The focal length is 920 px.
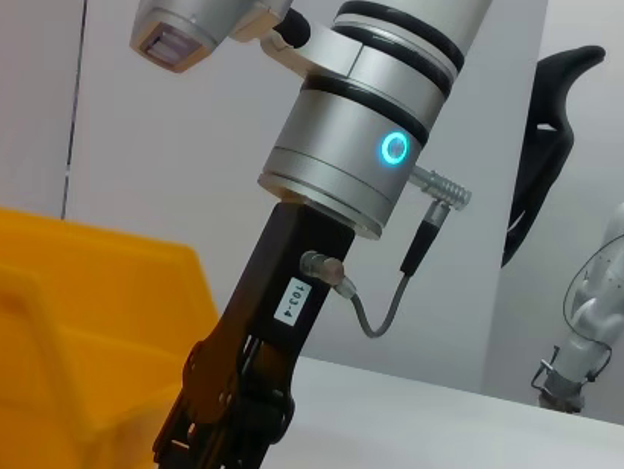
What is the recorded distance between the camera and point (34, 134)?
30.94 inches

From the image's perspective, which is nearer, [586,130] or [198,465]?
[198,465]

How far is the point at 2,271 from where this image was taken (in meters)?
0.388

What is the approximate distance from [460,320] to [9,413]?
0.507m

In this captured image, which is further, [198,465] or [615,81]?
[615,81]

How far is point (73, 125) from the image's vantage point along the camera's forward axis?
84.7 cm

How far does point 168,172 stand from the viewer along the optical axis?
84.6 centimetres

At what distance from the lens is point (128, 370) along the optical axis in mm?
513

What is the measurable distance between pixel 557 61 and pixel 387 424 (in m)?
1.577

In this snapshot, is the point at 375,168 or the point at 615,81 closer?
the point at 375,168

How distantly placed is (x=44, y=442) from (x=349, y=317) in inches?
18.66

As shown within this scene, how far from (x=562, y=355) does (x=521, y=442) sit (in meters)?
1.370

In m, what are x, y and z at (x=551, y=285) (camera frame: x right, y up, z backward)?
(0.623, -0.133, -2.426)

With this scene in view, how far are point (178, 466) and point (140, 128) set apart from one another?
1.701 ft

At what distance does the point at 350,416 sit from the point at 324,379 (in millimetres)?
84

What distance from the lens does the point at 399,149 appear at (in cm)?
39.0

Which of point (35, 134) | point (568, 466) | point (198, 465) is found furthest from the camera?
point (35, 134)

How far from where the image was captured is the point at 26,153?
777 mm

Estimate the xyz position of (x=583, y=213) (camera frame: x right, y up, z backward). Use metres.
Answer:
(0.695, 0.052, -2.394)

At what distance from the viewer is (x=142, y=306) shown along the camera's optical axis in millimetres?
515

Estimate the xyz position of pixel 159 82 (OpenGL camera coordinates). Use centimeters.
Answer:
(-13.8, 13.7, -83.6)

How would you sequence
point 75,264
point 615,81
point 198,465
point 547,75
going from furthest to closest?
point 615,81 → point 547,75 → point 75,264 → point 198,465

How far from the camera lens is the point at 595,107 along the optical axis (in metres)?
2.356
